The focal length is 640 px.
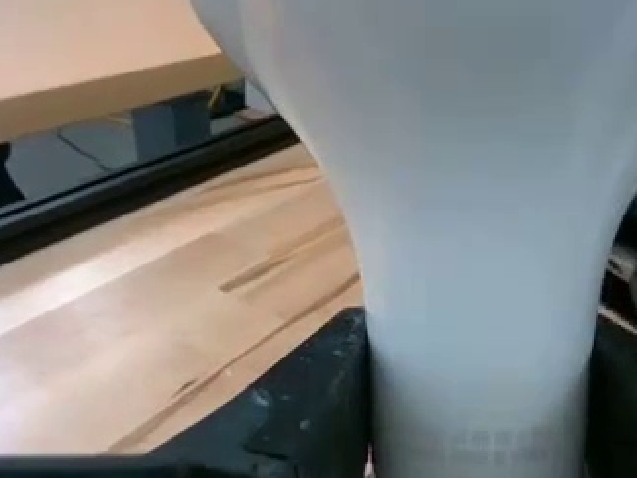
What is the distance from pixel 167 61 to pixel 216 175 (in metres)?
0.117

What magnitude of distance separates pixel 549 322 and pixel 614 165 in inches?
0.83

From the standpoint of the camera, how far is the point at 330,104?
7.2cm

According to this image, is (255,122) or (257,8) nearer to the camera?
(257,8)

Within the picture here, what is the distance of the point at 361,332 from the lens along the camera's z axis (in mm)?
94

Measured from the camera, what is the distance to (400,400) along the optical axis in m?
0.086

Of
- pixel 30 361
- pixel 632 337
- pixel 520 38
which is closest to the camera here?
pixel 520 38

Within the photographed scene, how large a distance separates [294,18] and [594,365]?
2.36 inches

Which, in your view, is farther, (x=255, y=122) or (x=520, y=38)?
(x=255, y=122)

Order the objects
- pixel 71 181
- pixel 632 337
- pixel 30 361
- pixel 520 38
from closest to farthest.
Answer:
1. pixel 520 38
2. pixel 632 337
3. pixel 30 361
4. pixel 71 181

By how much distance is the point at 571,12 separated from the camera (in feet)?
0.190

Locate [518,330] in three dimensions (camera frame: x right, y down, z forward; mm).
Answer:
(25, 11, 77)

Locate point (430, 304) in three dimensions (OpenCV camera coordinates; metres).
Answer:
(0.014, 0.008, 0.079)

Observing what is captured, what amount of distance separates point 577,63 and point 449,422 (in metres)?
0.047

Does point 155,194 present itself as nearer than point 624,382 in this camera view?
No

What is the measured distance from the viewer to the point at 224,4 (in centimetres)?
7.1

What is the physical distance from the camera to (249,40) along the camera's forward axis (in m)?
0.073

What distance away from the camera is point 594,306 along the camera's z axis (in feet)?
0.269

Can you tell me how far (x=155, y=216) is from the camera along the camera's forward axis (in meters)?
0.354

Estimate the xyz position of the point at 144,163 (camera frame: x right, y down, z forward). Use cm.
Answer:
(-10.0, -4.4, 38.3)

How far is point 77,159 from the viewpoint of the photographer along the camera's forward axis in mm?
388

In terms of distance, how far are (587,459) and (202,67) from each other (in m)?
0.443

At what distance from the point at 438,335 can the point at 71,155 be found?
0.352 meters
